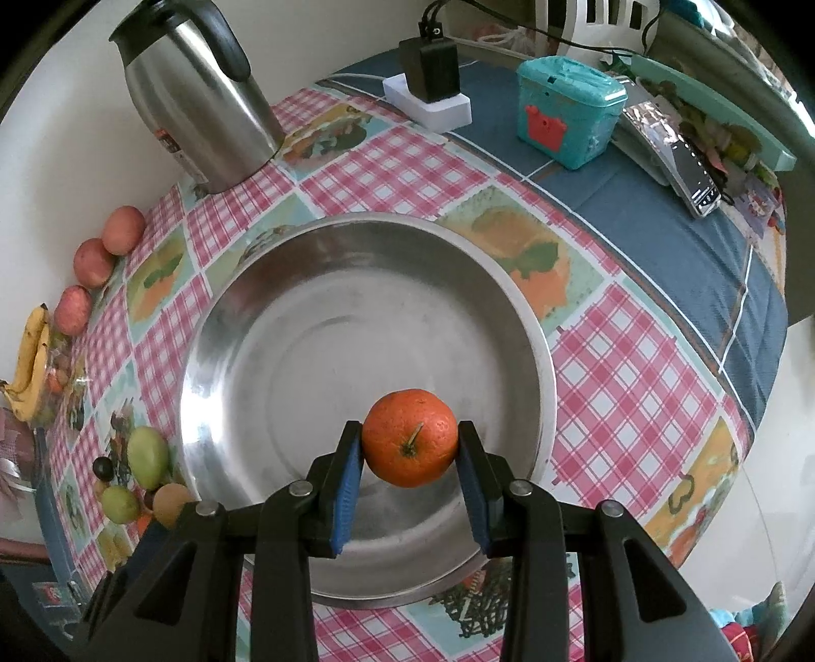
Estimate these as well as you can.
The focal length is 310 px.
The orange @ (408, 431) is approximately 34mm in width.
